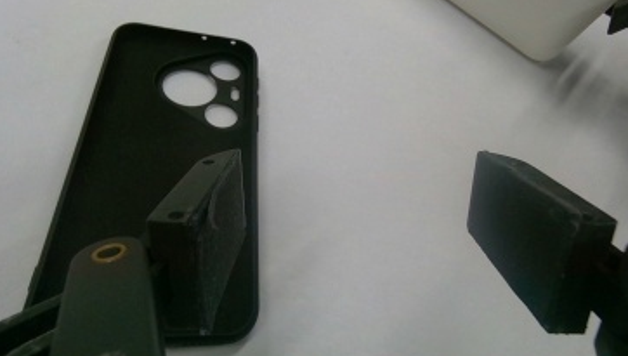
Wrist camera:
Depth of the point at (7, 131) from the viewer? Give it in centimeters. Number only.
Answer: 16.8
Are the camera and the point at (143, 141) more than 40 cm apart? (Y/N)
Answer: N
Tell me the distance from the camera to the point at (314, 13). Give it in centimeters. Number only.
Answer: 28.7
